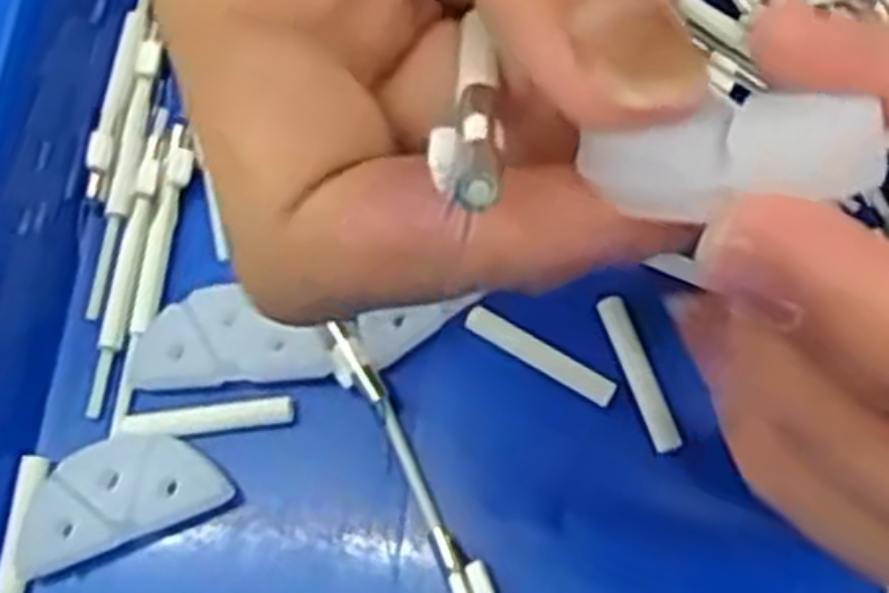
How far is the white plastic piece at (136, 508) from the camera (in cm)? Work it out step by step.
Endpoints: (16, 566), (232, 483)
Physical span ≈ 4.5 cm
Apparent span = sqrt((232 - 16)^2 + (566 - 483)^2) = 231 px
Focal length ≈ 1120 px
Depth = focal length * physical span / apparent span = 1120 * 4.5 / 231 = 21.8 cm
